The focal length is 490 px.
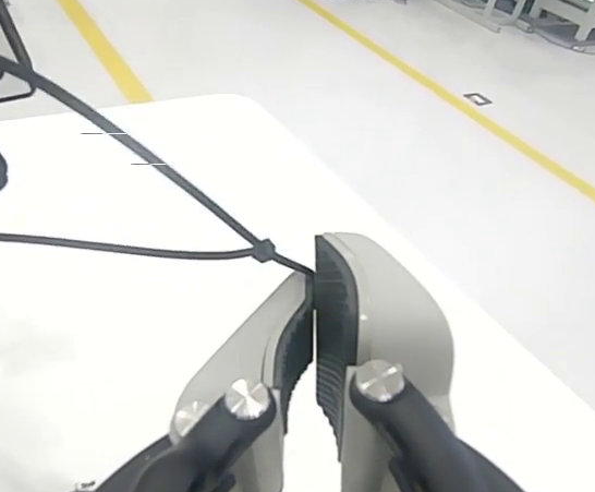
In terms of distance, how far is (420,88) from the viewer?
8.390 feet

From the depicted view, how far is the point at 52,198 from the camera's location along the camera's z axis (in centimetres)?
52.3

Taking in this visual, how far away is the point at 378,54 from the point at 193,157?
2484 millimetres

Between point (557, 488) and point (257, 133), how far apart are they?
542 mm

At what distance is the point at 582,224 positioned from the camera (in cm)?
186.6

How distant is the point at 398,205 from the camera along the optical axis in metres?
1.784

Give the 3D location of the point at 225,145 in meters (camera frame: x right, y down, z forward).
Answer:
(-0.095, -0.131, 0.655)

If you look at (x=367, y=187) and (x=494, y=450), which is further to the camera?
(x=367, y=187)

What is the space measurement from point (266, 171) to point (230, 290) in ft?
0.692

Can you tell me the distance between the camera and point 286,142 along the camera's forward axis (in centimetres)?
69.1

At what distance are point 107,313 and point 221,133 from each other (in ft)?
1.097

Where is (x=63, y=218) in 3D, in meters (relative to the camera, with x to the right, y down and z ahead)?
(-0.237, -0.026, 0.503)

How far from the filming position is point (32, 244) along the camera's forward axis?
46.8 cm

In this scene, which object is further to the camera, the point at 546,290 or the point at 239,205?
the point at 546,290

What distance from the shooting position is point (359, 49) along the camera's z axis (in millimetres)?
2823

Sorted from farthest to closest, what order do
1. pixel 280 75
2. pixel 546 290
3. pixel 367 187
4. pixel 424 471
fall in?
pixel 280 75 > pixel 367 187 > pixel 546 290 > pixel 424 471

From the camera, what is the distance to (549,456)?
15.19 inches

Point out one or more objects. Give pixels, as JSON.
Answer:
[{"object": "zip tie", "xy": [155, 253]}]
